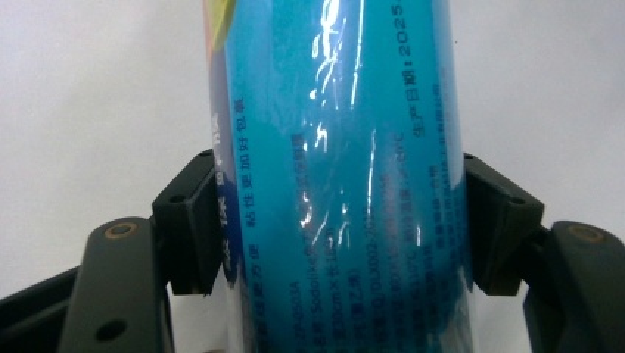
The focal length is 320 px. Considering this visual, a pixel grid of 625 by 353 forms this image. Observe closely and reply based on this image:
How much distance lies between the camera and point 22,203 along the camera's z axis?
0.357 ft

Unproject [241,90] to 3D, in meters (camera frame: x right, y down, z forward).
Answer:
(-0.013, -0.015, 0.056)

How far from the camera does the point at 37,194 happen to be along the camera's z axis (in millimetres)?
109

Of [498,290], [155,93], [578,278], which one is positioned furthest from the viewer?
[155,93]

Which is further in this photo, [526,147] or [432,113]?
[526,147]

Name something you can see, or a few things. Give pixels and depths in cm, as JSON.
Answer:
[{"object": "roll", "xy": [339, 147], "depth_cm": 5.4}]

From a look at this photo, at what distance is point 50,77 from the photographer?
109 mm

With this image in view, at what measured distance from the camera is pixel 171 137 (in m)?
0.109

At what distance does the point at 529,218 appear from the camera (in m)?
0.068

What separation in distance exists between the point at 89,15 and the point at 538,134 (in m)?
0.162

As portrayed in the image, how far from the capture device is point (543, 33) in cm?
11.3

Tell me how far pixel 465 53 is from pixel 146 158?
4.57 inches

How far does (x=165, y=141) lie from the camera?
0.356 feet

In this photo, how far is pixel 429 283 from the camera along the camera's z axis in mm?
58

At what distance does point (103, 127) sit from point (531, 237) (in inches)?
5.09

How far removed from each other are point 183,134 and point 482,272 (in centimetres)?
9.8

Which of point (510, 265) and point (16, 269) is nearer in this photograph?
point (510, 265)

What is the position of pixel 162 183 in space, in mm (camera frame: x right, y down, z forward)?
(-51, 2, 109)
